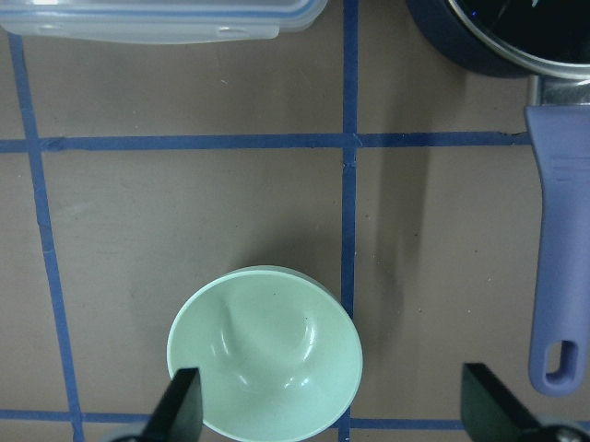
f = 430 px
Q1. Figure out whether the green bowl at (273,345) lies left or right of the hand.
A1. left

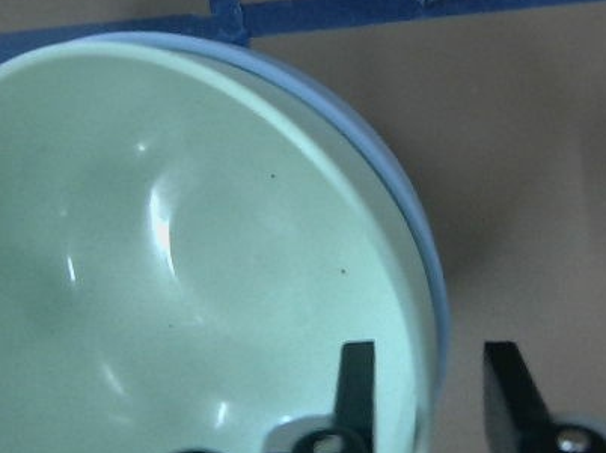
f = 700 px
Q2. Figure out whether the green bowl at (151,246) lies left or right of the hand.
A2. left

